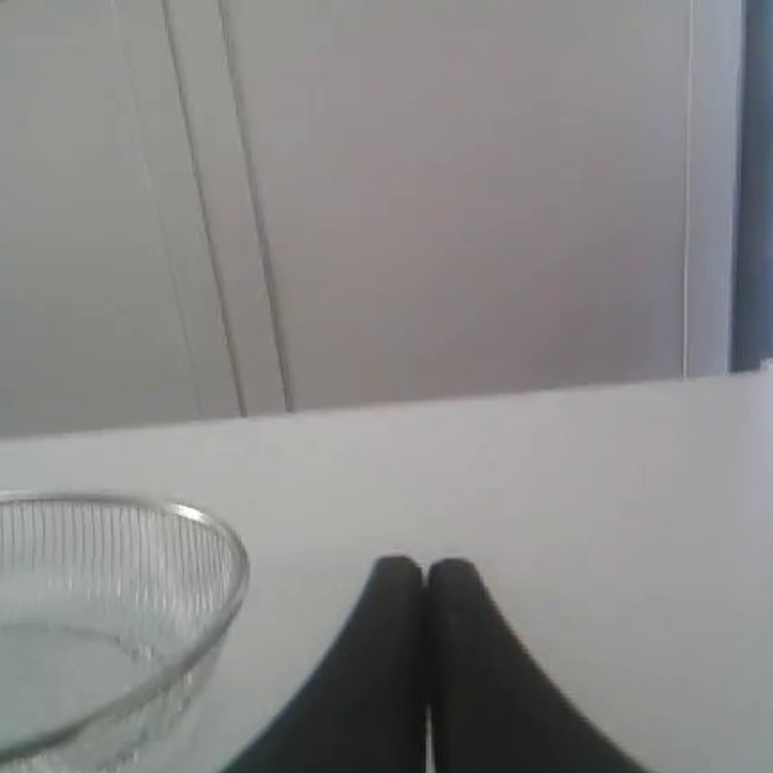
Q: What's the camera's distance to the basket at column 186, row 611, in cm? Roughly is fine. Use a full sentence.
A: The z-distance from the camera to the basket is 46 cm.
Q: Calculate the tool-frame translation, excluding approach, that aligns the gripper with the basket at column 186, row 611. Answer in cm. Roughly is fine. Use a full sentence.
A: In the end effector's frame, pointing the fingers straight at the basket at column 186, row 611 calls for a shift of 12 cm to the left and 19 cm down.
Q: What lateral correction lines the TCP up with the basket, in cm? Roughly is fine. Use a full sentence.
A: I need to move sideways to line up with the basket, and the move is 12 cm to the left.
